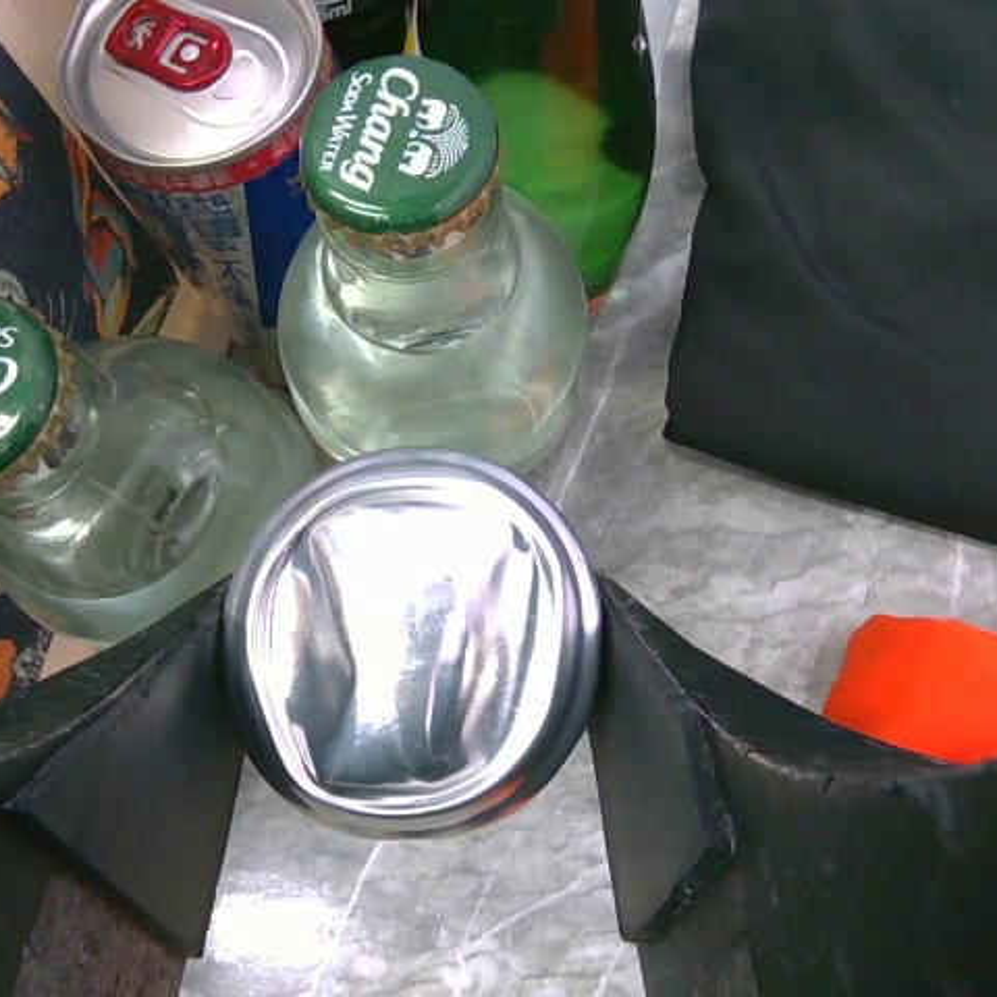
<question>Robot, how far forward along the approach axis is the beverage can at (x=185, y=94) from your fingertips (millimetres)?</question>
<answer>76 millimetres</answer>
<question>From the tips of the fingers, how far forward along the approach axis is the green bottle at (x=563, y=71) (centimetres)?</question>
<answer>8.9 centimetres</answer>
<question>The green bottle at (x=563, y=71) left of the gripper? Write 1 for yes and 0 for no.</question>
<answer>0</answer>
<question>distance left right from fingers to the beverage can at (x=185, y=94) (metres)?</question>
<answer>0.045 metres to the left</answer>
